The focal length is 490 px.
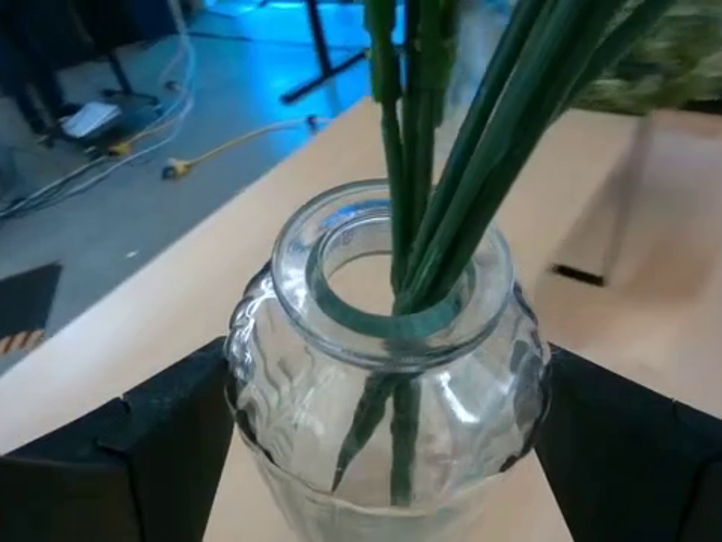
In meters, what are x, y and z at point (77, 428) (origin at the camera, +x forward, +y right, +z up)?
(0.063, -0.039, -0.021)

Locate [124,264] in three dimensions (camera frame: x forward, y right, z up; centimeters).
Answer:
(214.7, -108.8, 3.1)

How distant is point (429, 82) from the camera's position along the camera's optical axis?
0.069m

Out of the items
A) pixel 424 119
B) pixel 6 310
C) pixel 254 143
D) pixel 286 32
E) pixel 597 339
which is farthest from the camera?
pixel 286 32

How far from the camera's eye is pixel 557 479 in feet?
0.297

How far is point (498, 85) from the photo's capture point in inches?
2.49

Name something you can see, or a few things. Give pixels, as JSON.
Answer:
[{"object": "clear glass vase", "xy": [385, 362]}]

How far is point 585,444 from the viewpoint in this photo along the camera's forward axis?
8.1 centimetres

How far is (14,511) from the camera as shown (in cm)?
4.0

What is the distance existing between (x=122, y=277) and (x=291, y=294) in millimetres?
2252

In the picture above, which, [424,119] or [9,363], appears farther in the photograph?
[9,363]

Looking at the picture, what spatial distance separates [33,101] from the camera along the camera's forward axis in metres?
3.215

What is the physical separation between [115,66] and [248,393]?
13.460 ft

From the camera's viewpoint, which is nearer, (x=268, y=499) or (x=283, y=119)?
(x=268, y=499)

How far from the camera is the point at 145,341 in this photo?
9.49 inches

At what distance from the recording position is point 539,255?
9.80 inches

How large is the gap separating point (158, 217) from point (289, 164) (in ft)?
7.527

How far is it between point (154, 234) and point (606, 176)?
232.7 cm
